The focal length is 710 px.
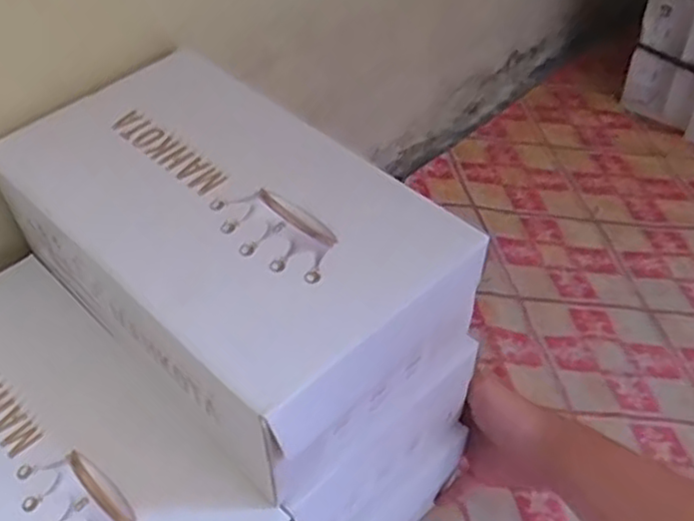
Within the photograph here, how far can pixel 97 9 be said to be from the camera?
51.8cm

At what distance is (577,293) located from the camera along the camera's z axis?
0.723m

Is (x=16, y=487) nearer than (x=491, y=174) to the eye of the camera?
Yes

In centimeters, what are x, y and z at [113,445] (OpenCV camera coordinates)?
(-13.6, 10.8, 40.6)

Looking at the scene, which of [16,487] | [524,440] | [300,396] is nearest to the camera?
[300,396]

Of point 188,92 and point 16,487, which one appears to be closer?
point 16,487

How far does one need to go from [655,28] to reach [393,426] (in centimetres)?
63.8

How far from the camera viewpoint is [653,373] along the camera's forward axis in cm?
66.1

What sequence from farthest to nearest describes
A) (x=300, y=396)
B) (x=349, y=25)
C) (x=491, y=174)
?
1. (x=491, y=174)
2. (x=349, y=25)
3. (x=300, y=396)

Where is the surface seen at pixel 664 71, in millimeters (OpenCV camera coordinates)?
(373, -222, 855)

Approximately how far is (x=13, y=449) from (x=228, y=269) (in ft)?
0.560

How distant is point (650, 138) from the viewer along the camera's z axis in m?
0.883

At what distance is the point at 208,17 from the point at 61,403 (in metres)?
0.312

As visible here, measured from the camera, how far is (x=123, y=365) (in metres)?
0.446

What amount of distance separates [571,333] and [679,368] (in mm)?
99

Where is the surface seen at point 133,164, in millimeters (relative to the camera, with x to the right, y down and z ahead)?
(-132, -60, 438)

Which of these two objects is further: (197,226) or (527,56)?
(527,56)

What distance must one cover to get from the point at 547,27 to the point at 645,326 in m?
0.406

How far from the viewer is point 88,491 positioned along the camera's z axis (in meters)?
0.387

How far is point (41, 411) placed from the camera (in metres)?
0.422

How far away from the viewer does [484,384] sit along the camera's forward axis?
19.20 inches

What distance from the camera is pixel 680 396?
643 millimetres

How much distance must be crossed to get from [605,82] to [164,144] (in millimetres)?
665
